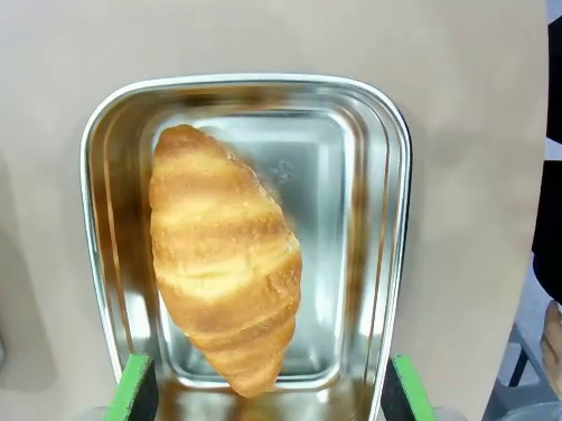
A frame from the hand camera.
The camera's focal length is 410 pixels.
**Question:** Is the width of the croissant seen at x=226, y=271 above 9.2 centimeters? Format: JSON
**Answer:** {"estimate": false}

